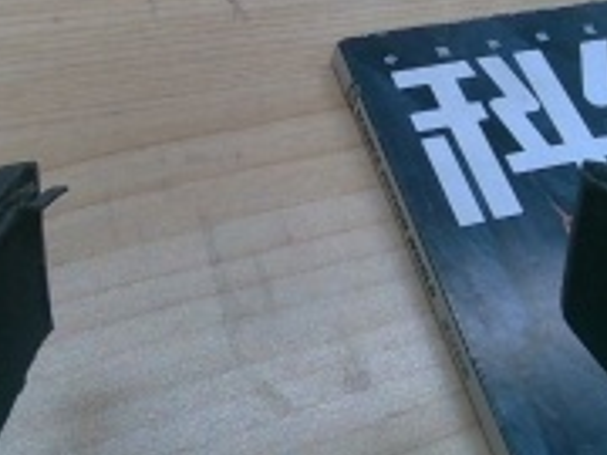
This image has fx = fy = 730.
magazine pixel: [595, 79]
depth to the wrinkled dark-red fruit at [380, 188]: not visible
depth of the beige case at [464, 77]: not in view
